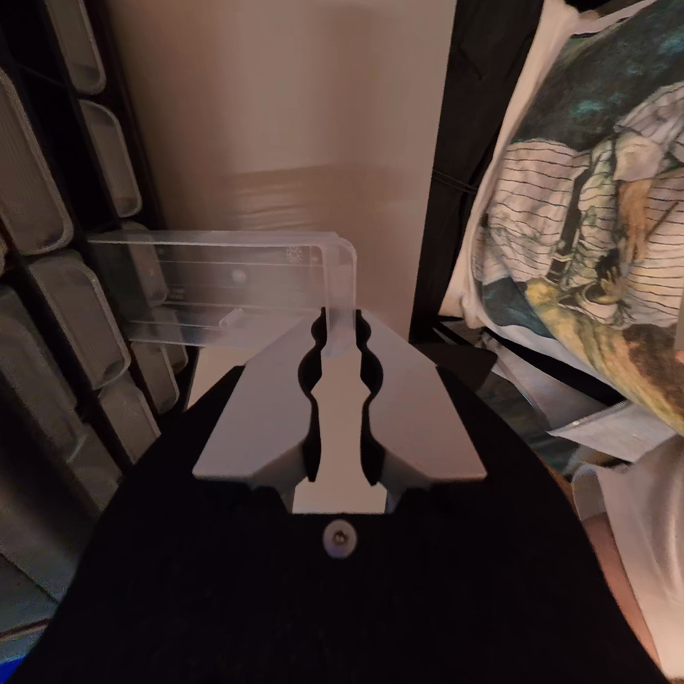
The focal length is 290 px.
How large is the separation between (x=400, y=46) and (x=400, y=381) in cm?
26.9

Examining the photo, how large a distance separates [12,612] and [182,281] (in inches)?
5.65

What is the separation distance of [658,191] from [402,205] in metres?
0.20

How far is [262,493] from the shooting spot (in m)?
0.06

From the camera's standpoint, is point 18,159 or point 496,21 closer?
point 18,159

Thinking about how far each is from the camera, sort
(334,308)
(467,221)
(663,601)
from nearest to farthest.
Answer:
(334,308)
(663,601)
(467,221)

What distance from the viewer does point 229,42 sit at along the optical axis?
19.1cm

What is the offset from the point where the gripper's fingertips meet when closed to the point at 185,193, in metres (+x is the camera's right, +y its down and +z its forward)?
(-0.122, -0.102, 0.071)

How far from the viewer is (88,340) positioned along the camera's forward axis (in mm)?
121

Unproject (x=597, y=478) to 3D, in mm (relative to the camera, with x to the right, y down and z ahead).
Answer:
(294, 157, 330)

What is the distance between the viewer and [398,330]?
0.35m

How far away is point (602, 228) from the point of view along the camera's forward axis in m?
0.27

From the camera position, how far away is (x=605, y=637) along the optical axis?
43 millimetres

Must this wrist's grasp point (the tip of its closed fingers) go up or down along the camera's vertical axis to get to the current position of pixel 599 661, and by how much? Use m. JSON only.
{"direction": "down", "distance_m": 0.057}

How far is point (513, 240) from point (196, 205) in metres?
0.32

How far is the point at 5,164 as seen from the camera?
0.293 ft

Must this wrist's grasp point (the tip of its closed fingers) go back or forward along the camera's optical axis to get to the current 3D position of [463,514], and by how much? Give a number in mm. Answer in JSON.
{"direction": "back", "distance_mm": 96}

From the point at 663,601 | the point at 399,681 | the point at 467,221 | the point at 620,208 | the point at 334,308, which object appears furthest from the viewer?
the point at 467,221

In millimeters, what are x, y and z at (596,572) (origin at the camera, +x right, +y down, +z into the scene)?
(44, 40, 50)

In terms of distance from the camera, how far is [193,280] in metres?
0.17

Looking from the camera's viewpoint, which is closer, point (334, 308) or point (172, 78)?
point (334, 308)

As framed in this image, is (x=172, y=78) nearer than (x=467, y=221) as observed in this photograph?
Yes

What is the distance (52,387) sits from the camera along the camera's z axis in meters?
0.09

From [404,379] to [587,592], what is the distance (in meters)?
0.06

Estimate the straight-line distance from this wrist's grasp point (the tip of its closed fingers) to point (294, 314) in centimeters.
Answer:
3.1

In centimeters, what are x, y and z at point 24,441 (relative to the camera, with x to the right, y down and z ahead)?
(-8.2, 2.6, 7.4)

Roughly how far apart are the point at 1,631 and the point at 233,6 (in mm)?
324
